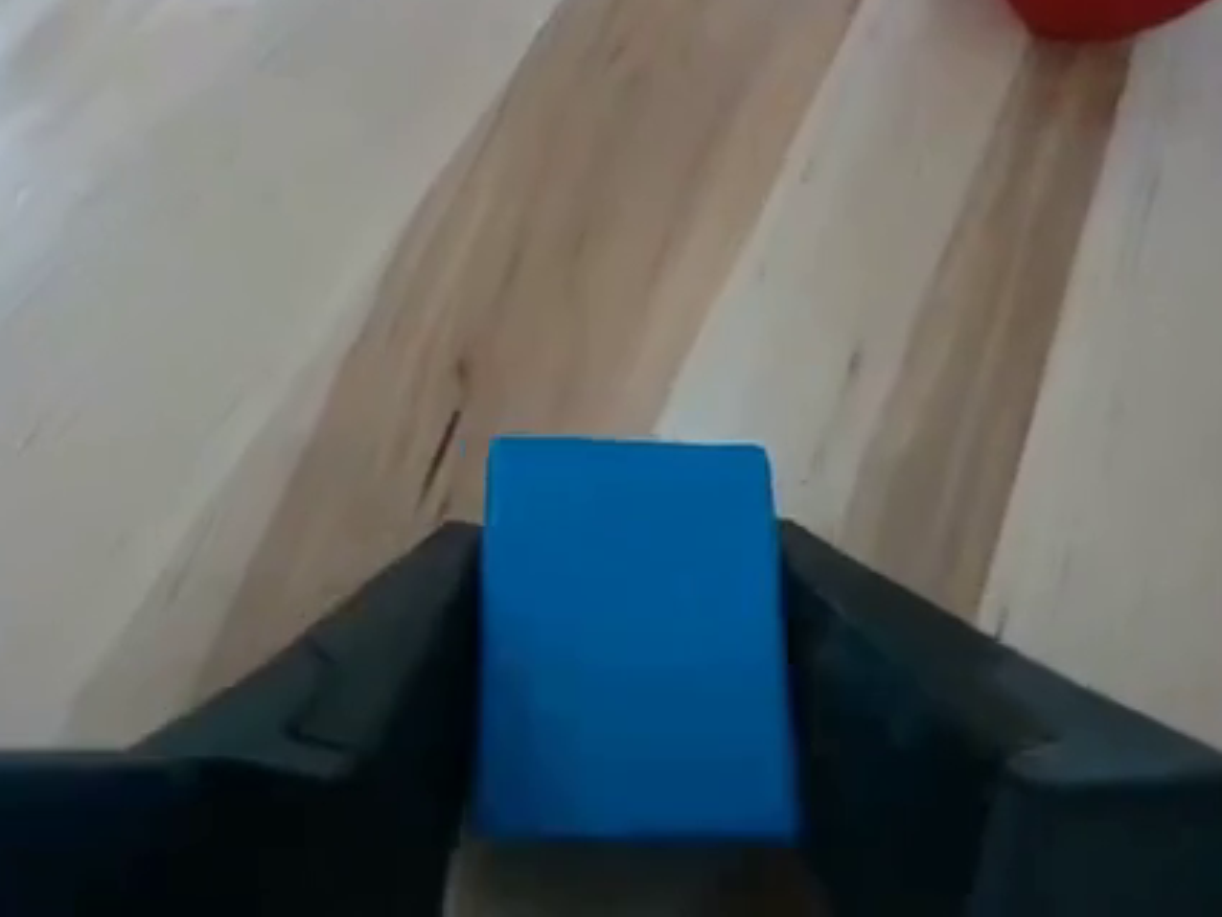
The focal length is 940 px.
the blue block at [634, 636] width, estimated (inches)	1.1
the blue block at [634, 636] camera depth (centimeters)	8.9
